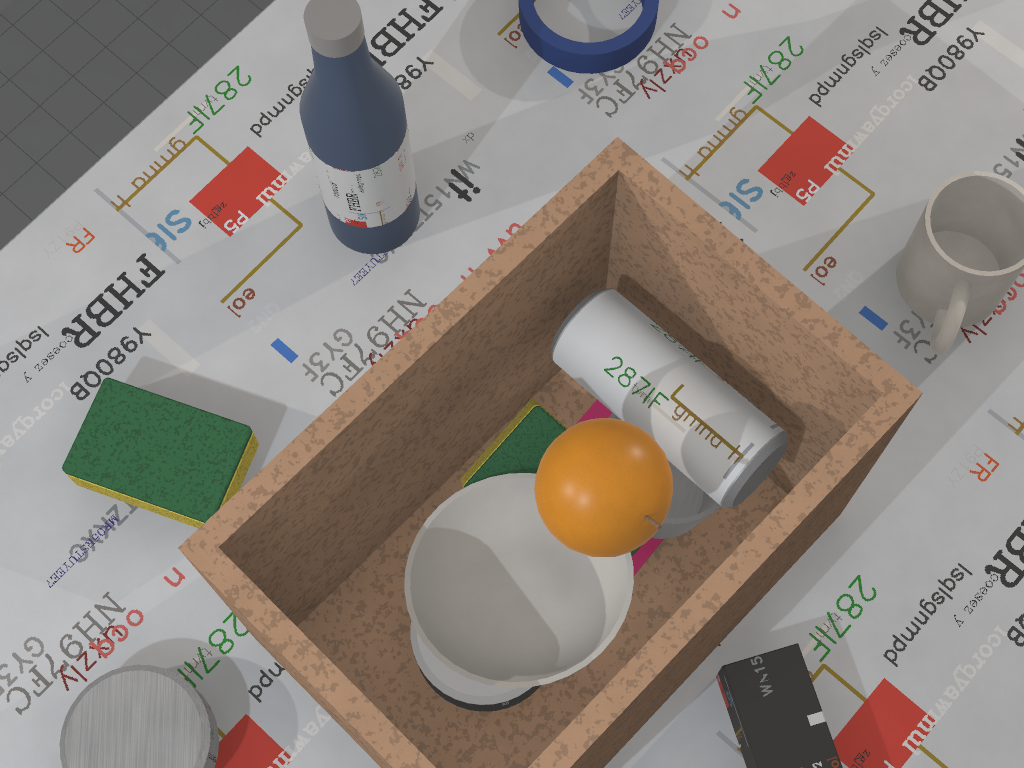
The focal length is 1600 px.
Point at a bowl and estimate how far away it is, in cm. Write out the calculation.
Pixel: (510, 589)
Edges: (427, 518), (596, 656)
Apparent span = sqrt((596 - 427)^2 + (656 - 518)^2) = 218 px
True span ≈ 11.5 cm
Distance from the camera = focal length * true span / apparent span = 1600 * 11.5 / 218 = 84.4 cm
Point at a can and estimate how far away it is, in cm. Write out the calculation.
Pixel: (669, 396)
Edges: (569, 315), (765, 478)
Apparent span = sqrt((765 - 569)^2 + (478 - 315)^2) = 255 px
True span ≈ 13.8 cm
Distance from the camera = focal length * true span / apparent span = 1600 * 13.8 / 255 = 86.6 cm
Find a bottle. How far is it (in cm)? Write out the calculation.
Pixel: (357, 133)
Edges: (305, 133), (405, 117)
Apparent span = sqrt((405 - 305)^2 + (133 - 117)^2) = 101 px
True span ≈ 5.8 cm
Distance from the camera = focal length * true span / apparent span = 1600 * 5.8 / 101 = 91.9 cm
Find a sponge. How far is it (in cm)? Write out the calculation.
Pixel: (159, 453)
Edges: (142, 507), (179, 402)
Apparent span = sqrt((179 - 142)^2 + (507 - 402)^2) = 111 px
True span ≈ 6.7 cm
Distance from the camera = focal length * true span / apparent span = 1600 * 6.7 / 111 = 96.6 cm
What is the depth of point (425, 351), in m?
0.78
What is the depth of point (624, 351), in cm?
86.4
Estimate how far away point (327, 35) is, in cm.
82.5
